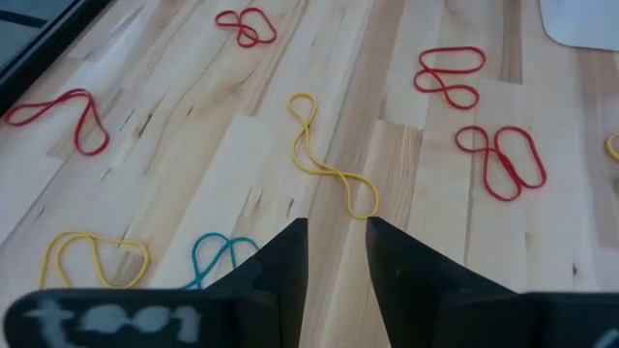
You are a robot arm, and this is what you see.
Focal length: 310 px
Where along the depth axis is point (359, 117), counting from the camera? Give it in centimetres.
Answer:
29.7
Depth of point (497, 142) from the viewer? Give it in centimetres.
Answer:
27.7
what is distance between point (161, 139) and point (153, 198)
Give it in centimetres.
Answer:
6.1
